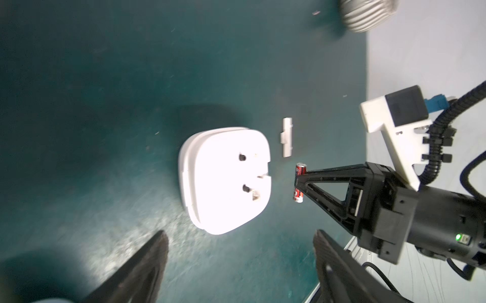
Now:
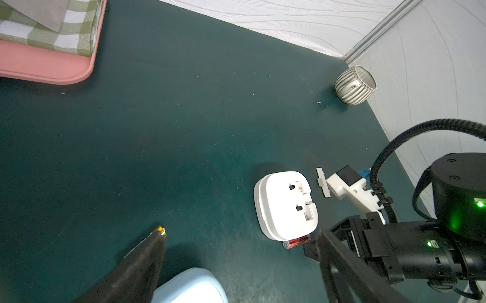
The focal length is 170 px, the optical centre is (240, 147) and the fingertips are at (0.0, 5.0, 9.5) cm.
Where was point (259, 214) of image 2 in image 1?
[182, 194]
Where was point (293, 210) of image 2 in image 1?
[237, 191]
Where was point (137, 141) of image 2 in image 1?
out of view
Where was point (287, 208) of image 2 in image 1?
[230, 188]
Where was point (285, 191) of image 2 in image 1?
[231, 162]
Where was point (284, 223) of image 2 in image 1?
[217, 210]
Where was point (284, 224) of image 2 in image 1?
[216, 213]
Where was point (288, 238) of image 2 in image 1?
[218, 233]
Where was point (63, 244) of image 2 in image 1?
out of view
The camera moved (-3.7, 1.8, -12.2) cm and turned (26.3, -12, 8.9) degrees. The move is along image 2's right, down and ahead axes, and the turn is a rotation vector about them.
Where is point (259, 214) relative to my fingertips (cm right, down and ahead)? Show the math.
In image 1: (182, 194)
Lens distortion: small
Corrected for the turn = (182, 194) rotated by (-26.3, 12, -8.9) degrees = (226, 302)
Parallax in y = 302 - 214 = 88 px
Pixels from centre = 302 - 147 = 155 px
Depth = (focal length * move down - pixels from centre * move ahead) / parallax = (170 * 1.8 - 155 * (-12.2)) / 88 = (306 - (-1891)) / 88 = 2197 / 88 = 25.0 cm
Right of the camera ≈ 2.7 cm
Down from the camera ≈ 9.3 cm
From the fingertips = (right, down, depth) - fingertips = (2.7, 9.3, 25.0) - (0.0, 5.0, 9.5) = (2.7, 4.3, 15.5) cm
Between the fingers? no
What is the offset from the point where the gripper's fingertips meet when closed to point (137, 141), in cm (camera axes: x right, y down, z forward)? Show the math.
In image 1: out of view, so can't triangulate
Depth ≈ 22.3 cm
Right of the camera = (x - centre x) * depth / focal length = (137 - 240) * 22.3 / 170 = -13.5 cm
Down from the camera = (y - centre y) * depth / focal length = (141 - 147) * 22.3 / 170 = -0.8 cm
From the fingertips = (right, down, depth) - fingertips = (-13.5, -0.8, 22.3) - (0.0, 5.0, 9.5) = (-13.5, -5.8, 12.8) cm
Between the fingers? no
